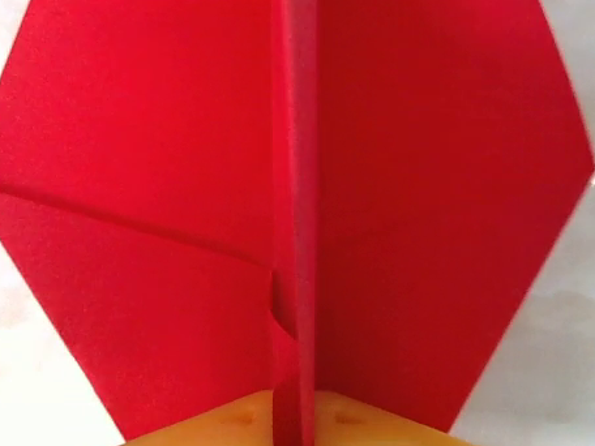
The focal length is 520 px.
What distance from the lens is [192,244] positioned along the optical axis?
0.098 metres

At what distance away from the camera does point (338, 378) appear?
96mm

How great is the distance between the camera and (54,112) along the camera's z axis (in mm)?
96

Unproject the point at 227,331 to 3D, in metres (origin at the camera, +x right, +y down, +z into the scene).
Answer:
(-0.013, 0.021, 0.099)

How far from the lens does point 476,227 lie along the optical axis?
9.3 cm

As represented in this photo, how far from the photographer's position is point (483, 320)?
0.096 meters

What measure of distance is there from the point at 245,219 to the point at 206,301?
18 millimetres

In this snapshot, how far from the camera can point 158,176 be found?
3.77 inches

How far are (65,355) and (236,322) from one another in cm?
3.8

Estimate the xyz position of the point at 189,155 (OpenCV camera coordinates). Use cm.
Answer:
(-2.0, -1.2, 9.5)

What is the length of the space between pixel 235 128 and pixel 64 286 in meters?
0.047

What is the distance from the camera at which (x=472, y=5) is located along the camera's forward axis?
8.7 centimetres

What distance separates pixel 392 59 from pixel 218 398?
2.83 inches

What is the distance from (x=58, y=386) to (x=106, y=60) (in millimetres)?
68

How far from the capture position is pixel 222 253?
97mm

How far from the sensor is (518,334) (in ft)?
0.316

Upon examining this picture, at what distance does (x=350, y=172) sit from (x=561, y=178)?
0.123ft

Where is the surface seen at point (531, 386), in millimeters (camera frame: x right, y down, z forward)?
(45, 31, 98)
